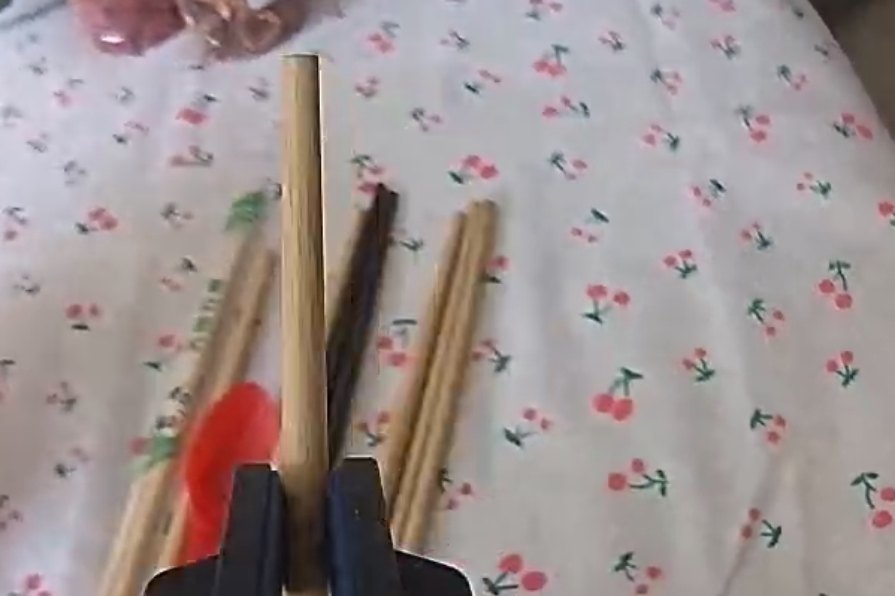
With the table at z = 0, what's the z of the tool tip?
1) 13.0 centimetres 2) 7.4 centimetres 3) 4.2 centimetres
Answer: 1) 13.0 centimetres
